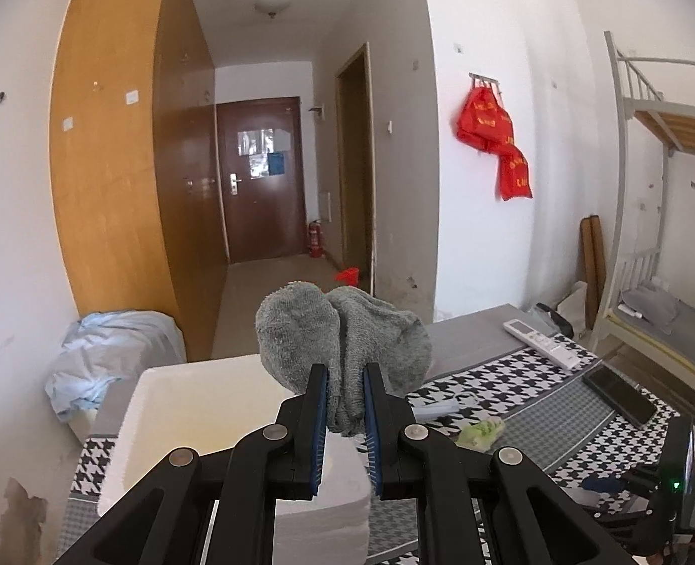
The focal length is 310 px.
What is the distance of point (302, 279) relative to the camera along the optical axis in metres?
3.10

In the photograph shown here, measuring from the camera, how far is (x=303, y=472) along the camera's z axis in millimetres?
67

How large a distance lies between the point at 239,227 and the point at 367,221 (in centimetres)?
178.5

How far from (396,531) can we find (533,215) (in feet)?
6.07

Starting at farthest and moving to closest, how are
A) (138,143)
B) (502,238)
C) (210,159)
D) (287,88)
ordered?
1. (287,88)
2. (210,159)
3. (502,238)
4. (138,143)

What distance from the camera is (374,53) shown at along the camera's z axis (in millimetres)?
1667

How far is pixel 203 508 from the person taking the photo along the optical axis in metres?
0.06

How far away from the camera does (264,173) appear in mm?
3497

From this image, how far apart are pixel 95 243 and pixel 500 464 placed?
5.126 ft

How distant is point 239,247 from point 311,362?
3.84 m

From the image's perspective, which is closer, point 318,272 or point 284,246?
point 318,272

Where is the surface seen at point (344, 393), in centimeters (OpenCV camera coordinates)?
(-0.1, 4.4, 11.7)

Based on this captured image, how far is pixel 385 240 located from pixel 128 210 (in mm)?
1554

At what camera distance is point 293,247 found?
3.91 m

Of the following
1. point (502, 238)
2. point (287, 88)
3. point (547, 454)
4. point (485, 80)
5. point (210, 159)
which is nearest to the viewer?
point (547, 454)

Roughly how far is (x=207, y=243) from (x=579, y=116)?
9.857 ft

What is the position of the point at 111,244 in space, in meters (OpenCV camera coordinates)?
(-1.061, -0.180, 1.084)

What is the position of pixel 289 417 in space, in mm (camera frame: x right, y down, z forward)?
(-18, 41, 87)

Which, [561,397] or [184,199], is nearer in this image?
[561,397]

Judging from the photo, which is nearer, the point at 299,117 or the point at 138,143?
the point at 138,143

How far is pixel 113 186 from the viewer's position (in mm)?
1009

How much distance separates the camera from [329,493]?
14.3 cm

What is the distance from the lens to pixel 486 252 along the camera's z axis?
1560 millimetres
